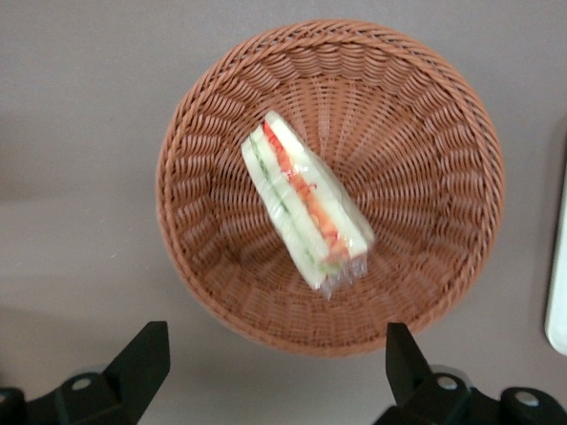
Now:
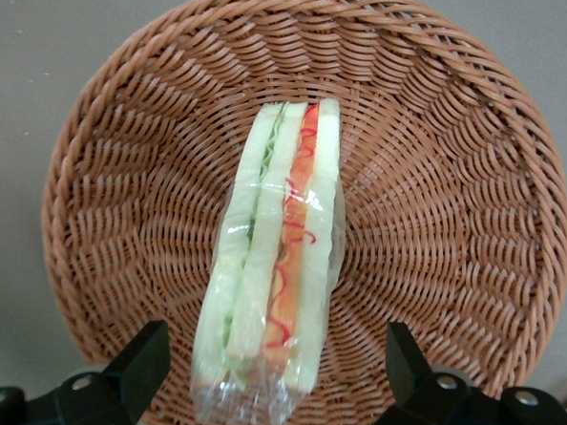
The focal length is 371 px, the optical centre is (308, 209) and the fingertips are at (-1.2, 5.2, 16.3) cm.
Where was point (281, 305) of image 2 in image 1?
[323, 225]
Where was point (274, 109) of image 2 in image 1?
[247, 143]
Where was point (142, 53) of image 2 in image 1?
[171, 150]
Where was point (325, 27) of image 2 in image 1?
[256, 70]
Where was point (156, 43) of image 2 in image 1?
[176, 141]
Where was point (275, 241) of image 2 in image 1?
[299, 202]
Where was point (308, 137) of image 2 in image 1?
[274, 140]
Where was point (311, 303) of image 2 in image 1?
[334, 212]
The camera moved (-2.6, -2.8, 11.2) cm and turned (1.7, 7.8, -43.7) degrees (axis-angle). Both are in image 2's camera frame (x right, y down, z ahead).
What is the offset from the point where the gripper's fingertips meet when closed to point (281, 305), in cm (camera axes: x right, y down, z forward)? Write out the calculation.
Match in image 1: (323, 225)
Lens distortion: small
Without the rotation = (323, 225) rotated by (-1.7, -7.8, 43.7) degrees = (258, 223)
Shift in y = 223 - 305 = -82 px
Pixels from centre = 223 - 209 = 14 px
Depth = (focal length * move down - pixels from centre * move ahead) / shift = (371 * (-2.8) - 14 * 11.2) / (-82) = (-1038.8 - 156.8) / (-82) = -1195.6 / (-82) = 14.6 cm
Right of the camera = (x - centre x) * depth / focal length = (281 - 308) * 14.6 / 371 = -1.1 cm
Down from the camera = (y - centre y) * depth / focal length = (305 - 209) * 14.6 / 371 = 3.8 cm
Offset = (right, down, depth) - fingertips = (-1.1, 3.8, 14.6) - (-1.2, 5.2, 16.3) = (0.1, -1.4, -1.7) cm
Would closing now pinch that exact spot? maybe
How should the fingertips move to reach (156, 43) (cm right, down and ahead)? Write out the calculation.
Match in image 1: (176, 141)
Lens distortion: too large to triangulate
Depth by eye: about 18.5 cm
Right of the camera = (x - centre x) * depth / focal length = (156 - 308) * 18.5 / 371 = -7.6 cm
Down from the camera = (y - centre y) * depth / focal length = (43 - 209) * 18.5 / 371 = -8.3 cm
Offset = (right, down, depth) - fingertips = (-7.6, -8.3, 18.5) - (-1.2, 5.2, 16.3) = (-6.4, -13.5, 2.2) cm
Would closing now pinch that exact spot? no
